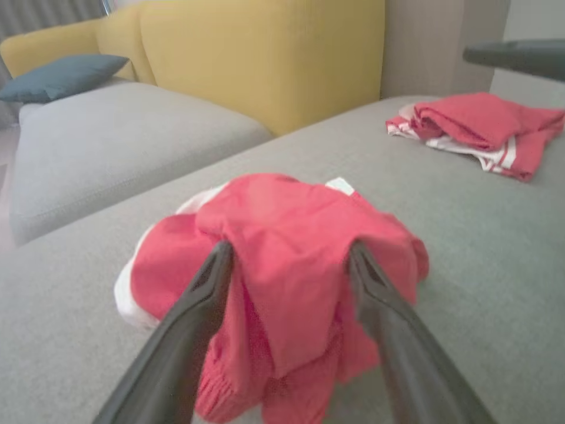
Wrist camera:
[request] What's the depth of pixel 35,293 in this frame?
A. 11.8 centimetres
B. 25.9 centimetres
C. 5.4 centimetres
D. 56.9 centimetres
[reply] B
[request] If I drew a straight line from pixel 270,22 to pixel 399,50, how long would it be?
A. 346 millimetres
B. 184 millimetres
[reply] A
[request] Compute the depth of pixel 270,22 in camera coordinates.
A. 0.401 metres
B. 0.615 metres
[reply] B
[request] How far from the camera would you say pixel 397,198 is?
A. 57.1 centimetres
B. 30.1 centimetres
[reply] B
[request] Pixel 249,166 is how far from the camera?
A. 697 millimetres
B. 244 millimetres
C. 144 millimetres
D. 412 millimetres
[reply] D
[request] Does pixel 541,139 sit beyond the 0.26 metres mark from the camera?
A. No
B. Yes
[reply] B
